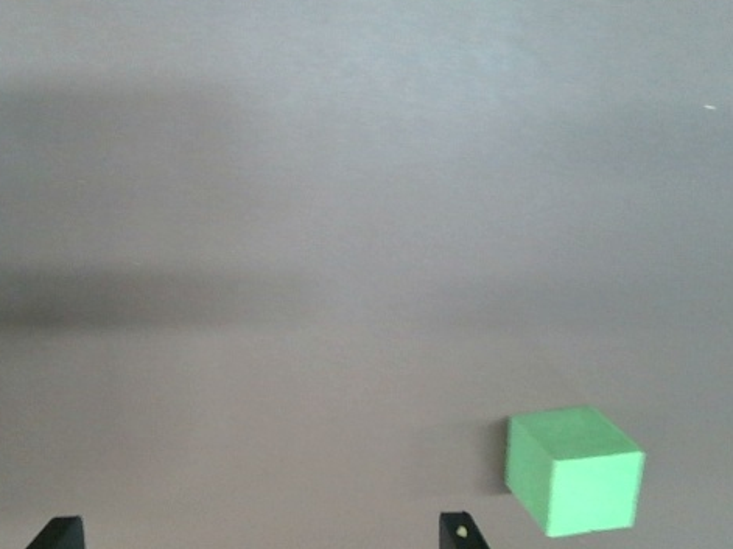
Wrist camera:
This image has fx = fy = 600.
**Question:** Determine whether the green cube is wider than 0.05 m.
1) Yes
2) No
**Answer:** 1

